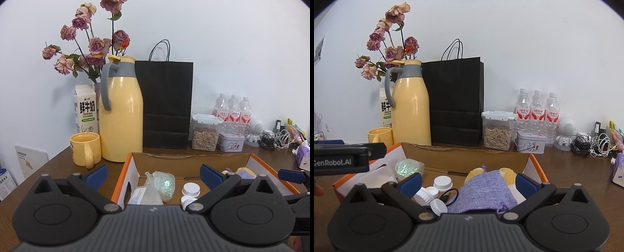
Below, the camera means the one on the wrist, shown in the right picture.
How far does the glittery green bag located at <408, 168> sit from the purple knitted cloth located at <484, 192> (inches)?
6.4 inches
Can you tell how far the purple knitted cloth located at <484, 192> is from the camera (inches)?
7.3 inches
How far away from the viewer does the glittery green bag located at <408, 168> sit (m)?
0.263 metres
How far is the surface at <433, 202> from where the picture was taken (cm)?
19.9 centimetres
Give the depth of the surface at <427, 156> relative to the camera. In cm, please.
34.9 centimetres
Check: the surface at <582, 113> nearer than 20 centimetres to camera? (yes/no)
No
